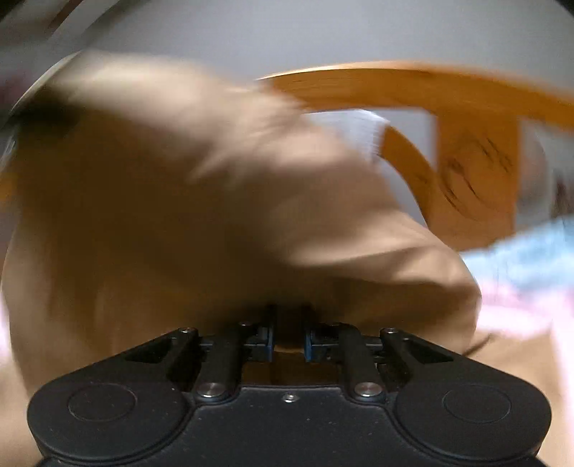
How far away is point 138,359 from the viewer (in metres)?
0.069

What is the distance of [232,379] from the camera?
6.1 cm

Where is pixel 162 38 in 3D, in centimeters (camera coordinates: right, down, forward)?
(-116.0, -191.0, 164.0)

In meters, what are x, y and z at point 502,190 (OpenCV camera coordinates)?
(0.261, -0.073, 0.247)

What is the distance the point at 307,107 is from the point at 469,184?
0.690 ft

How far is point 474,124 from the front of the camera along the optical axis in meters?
0.225

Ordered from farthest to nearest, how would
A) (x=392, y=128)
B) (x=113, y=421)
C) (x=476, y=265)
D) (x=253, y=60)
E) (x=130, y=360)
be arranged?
(x=253, y=60) → (x=392, y=128) → (x=476, y=265) → (x=130, y=360) → (x=113, y=421)

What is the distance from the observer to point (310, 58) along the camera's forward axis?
1.499 meters

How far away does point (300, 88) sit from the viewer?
261mm

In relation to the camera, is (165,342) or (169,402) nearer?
(169,402)

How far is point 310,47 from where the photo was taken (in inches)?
57.25

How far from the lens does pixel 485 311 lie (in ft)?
0.653

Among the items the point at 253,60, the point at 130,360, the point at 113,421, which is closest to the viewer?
the point at 113,421

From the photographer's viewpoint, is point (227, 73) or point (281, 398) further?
point (227, 73)

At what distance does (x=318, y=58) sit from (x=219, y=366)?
1.962 m

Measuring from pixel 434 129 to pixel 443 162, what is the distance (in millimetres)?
39

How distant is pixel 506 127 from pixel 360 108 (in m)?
0.182

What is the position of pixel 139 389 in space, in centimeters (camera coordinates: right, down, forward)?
(-3.7, 3.3, 5.1)

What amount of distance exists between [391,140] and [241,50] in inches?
65.62

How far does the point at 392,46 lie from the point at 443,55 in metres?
0.350

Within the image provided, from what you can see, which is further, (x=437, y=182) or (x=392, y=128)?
(x=392, y=128)

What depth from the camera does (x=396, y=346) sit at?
0.077 meters

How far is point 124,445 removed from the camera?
33 mm
